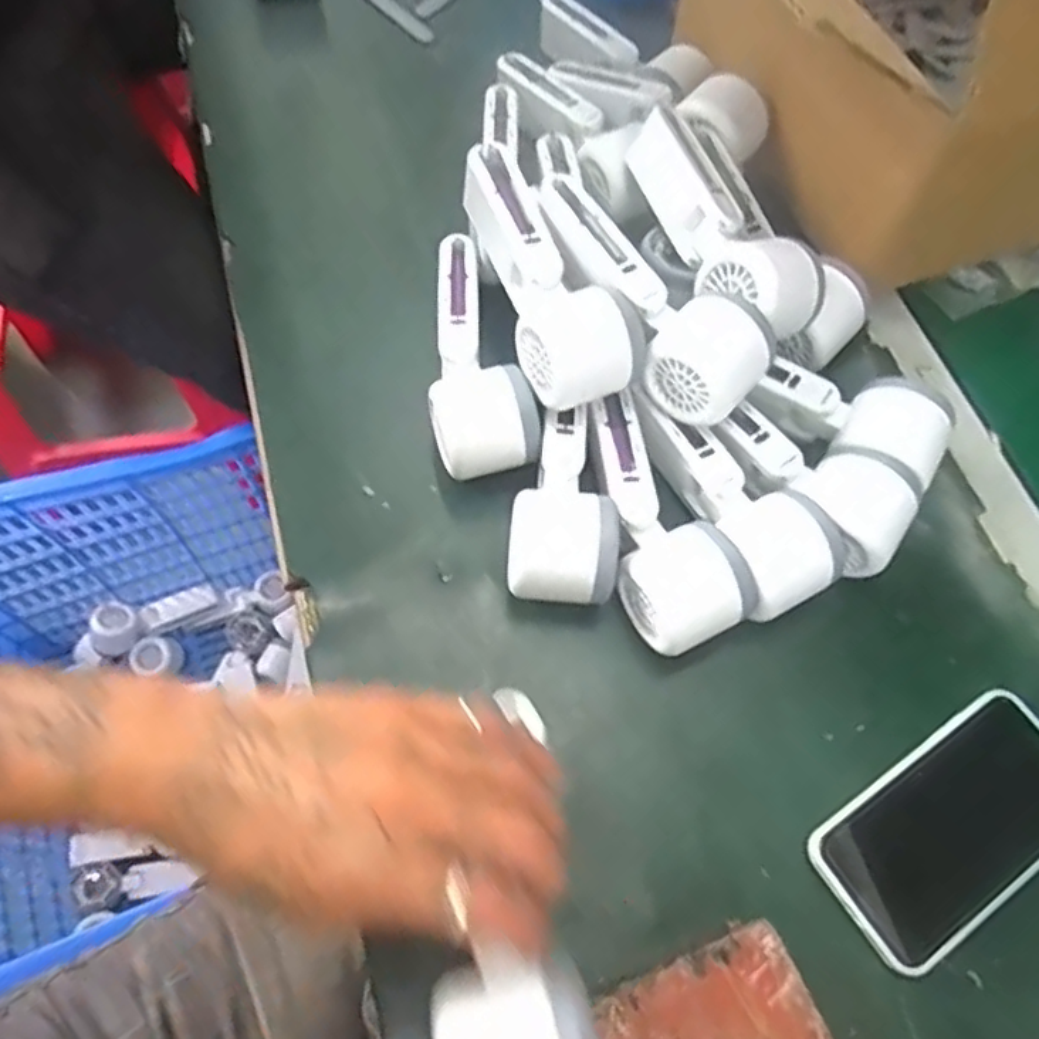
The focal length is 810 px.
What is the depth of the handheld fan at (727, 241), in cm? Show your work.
Opposite edges: (633, 141), (804, 329)
Physical size ≈ 15.3 cm
Apparent size = √((804 − 633)² + (329 − 141)²) = 254 px
Distance from the camera = focal length × physical size ÷ apparent size = 810 × 15.3 ÷ 254 = 48.8 cm
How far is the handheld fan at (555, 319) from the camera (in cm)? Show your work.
Opposite edges: (490, 144), (583, 407)
Physical size ≈ 16.1 cm
Apparent size = √((583 − 490)² + (407 − 144)²) = 279 px
Distance from the camera = focal length × physical size ÷ apparent size = 810 × 16.1 ÷ 279 = 46.7 cm
